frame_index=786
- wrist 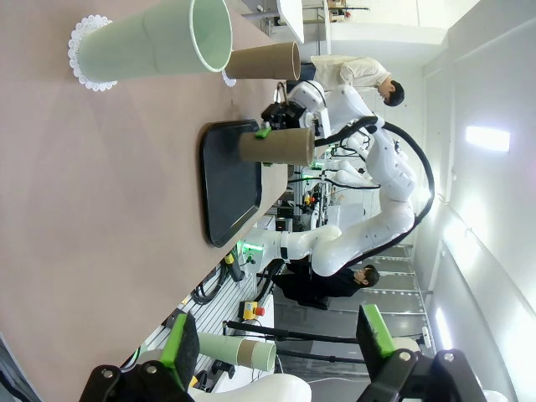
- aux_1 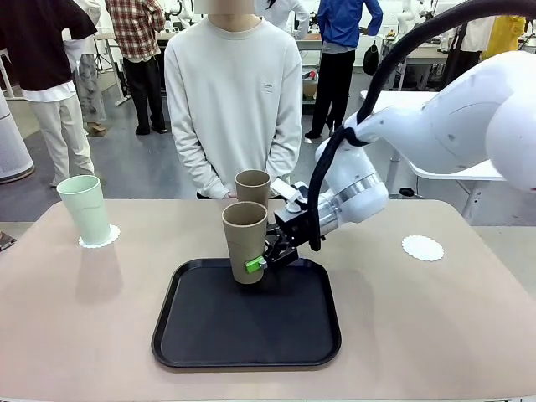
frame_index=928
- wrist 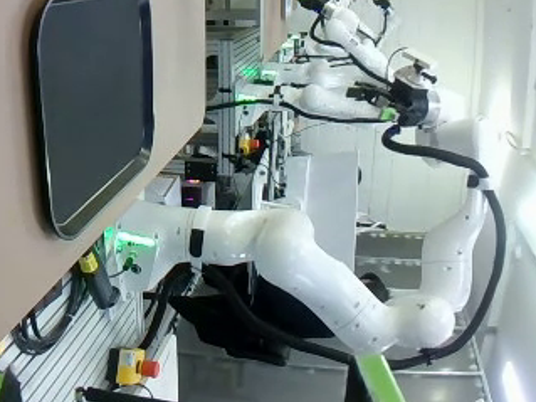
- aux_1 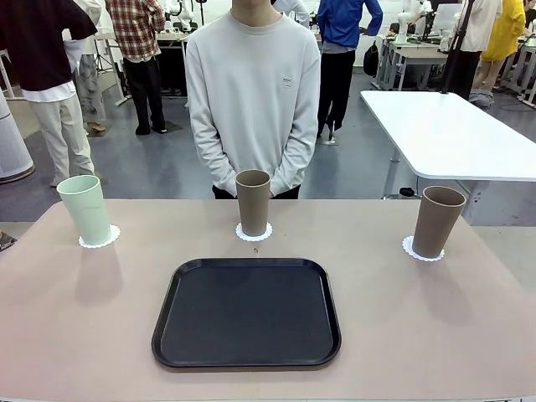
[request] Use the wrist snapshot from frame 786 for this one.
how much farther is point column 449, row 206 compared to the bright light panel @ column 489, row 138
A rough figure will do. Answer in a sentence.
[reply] It's 4ft deeper.
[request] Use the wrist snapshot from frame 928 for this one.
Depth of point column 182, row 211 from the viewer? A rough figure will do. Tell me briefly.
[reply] 4ft from the camera.
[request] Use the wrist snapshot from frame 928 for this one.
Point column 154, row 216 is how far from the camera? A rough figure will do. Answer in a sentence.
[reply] I'd say 4ft.
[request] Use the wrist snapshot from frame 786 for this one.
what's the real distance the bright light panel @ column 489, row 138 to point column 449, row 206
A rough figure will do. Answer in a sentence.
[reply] That's roughly 4ft.
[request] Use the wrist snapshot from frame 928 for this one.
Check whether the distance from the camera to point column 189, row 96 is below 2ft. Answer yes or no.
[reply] no
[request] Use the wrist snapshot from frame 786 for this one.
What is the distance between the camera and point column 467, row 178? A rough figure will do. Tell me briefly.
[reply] Looks like 9ft.
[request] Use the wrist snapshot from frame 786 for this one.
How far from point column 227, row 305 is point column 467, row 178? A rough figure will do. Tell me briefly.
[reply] 10ft or so.
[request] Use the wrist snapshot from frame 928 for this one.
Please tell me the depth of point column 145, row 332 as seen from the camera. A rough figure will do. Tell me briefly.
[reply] Roughly 5ft from the viewpoint.
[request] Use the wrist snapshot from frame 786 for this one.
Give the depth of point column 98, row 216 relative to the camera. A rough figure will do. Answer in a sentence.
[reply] It's 1ft away.
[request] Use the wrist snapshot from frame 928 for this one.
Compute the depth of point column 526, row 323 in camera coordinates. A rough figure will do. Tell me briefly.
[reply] About 12ft.
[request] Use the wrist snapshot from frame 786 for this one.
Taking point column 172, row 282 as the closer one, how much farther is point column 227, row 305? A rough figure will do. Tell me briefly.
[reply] Something like 2ft.
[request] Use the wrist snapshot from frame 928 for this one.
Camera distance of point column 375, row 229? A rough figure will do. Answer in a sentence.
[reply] It's about 20ft away.
